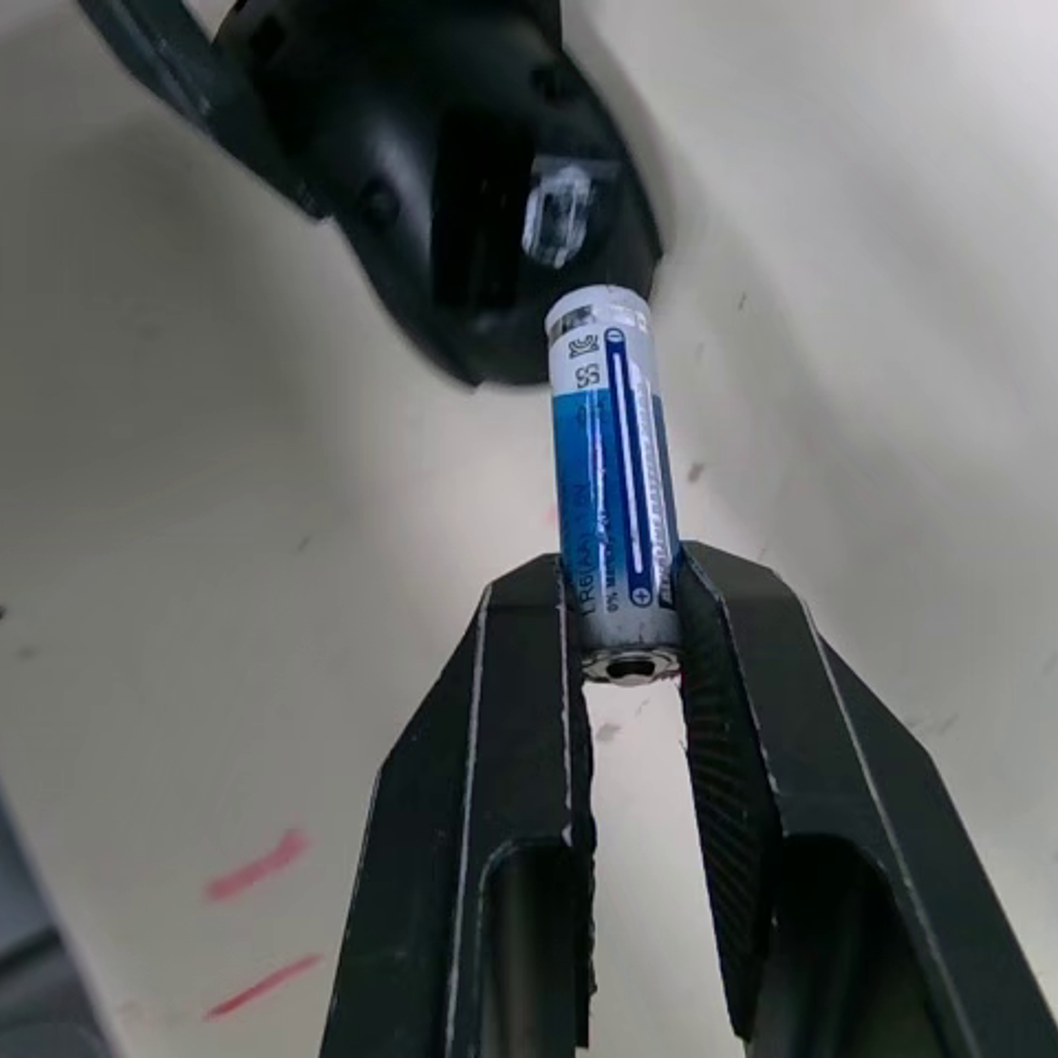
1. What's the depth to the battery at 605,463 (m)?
About 0.099 meters
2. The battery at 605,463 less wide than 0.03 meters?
Yes
